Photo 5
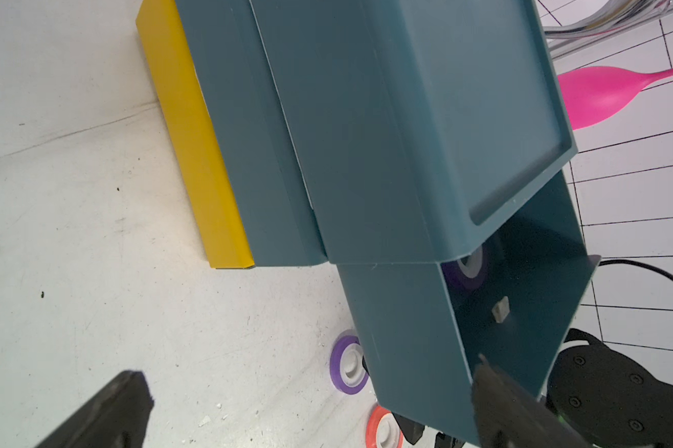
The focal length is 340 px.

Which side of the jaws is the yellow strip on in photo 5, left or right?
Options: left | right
left
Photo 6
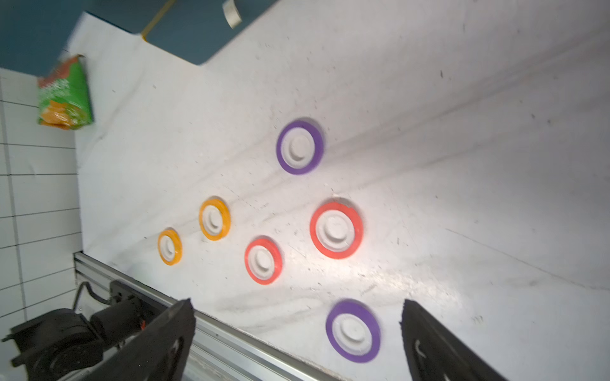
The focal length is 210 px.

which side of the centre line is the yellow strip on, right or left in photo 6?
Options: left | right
left
